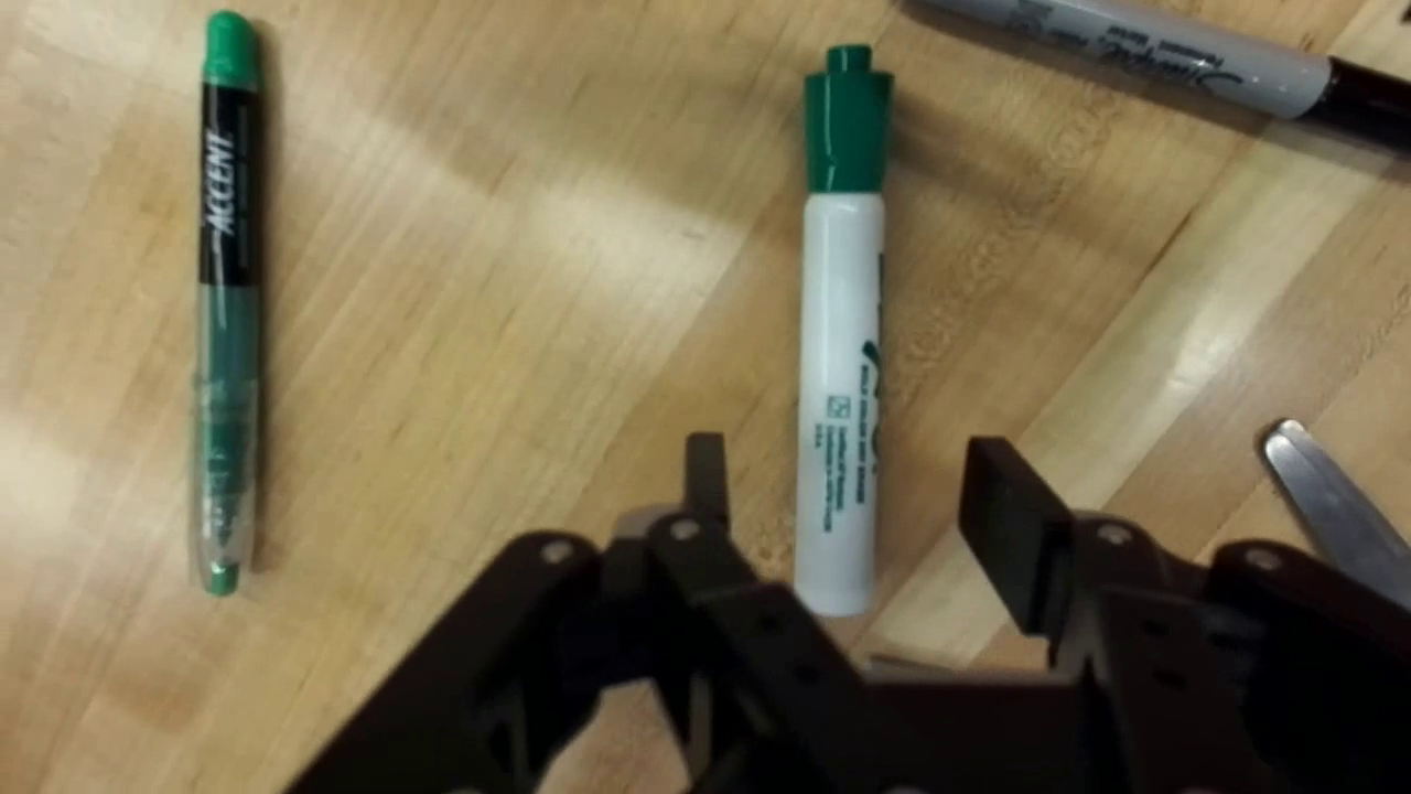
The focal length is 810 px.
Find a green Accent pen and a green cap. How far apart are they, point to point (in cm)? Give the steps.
Green Accent pen: at (228, 330), depth ~ 18.6 cm
Green cap: at (849, 136), depth ~ 16.4 cm
Offset in the image plane ~ 14.4 cm
Depth offset = 18.6 - 16.4 = 2.2 cm
Distance = sqrt(offset in the image plane**2 + depth offset**2) = sqrt(14.4**2 + 2.2**2) = 14.6 cm
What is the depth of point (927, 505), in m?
0.19
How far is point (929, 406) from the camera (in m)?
0.19
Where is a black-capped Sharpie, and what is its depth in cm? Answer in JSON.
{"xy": [1158, 55], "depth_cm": 16.4}
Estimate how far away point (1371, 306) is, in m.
0.18
